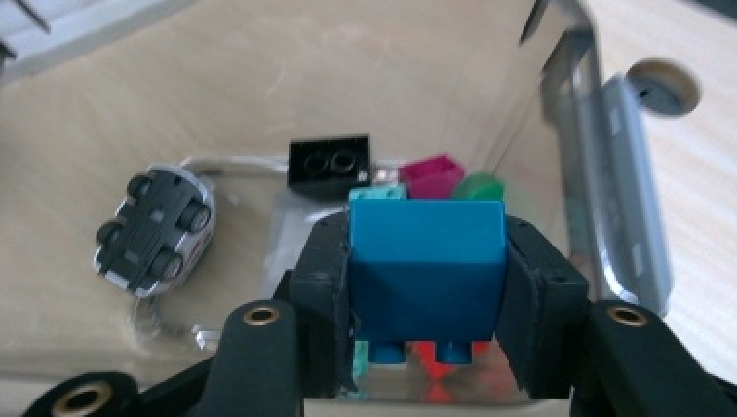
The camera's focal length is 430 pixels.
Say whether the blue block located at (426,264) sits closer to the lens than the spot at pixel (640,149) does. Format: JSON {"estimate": true}
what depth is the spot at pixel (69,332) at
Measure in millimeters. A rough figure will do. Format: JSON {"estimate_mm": 245}
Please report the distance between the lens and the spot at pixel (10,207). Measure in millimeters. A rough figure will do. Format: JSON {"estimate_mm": 280}
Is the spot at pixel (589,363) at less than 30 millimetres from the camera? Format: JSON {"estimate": false}
